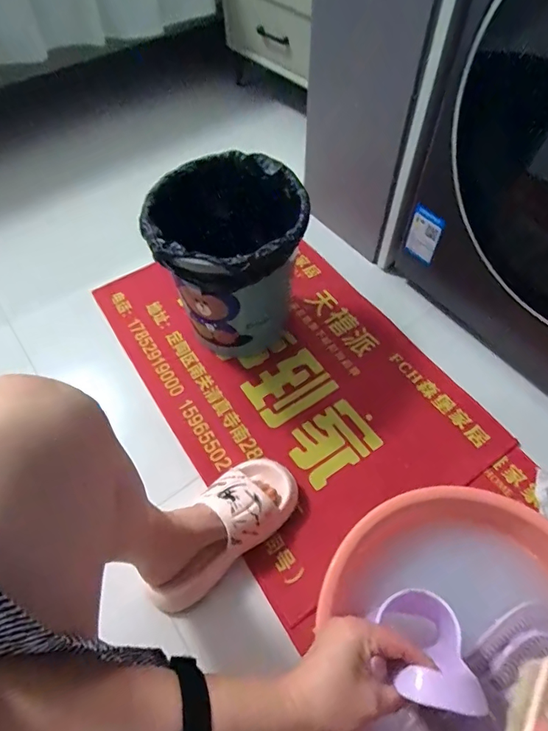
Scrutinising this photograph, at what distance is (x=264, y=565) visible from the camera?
66.1 centimetres

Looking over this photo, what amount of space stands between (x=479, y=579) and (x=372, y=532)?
16.5 cm

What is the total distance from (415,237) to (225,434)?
0.535 meters

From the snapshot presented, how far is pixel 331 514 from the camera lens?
0.708m

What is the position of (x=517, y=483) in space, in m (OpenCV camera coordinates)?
(0.406, 0.197, 0.727)

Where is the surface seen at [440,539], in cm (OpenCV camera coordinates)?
(23.1, 24.1, 60.3)

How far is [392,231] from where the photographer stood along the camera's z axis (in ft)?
3.001

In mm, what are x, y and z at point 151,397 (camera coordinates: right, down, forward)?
(-243, 63, 862)

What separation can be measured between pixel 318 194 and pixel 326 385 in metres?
0.515

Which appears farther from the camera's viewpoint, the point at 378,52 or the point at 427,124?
the point at 378,52

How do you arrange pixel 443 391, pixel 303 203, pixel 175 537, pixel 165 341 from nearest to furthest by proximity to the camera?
pixel 175 537 → pixel 303 203 → pixel 443 391 → pixel 165 341

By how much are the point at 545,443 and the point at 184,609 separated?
2.485 feet

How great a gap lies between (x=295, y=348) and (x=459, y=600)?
1.639 feet

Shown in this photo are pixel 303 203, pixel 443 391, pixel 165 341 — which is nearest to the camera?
pixel 303 203

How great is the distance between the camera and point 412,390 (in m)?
0.833

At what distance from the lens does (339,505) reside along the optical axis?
714 millimetres

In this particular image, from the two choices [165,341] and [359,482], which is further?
[165,341]

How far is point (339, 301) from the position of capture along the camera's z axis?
0.945 m

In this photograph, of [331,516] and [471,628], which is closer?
[471,628]

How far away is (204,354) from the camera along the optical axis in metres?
0.893

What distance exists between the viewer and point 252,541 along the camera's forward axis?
0.656m

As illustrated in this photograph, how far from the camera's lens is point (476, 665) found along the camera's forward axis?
20.32 inches

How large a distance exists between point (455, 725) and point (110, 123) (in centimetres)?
164.4
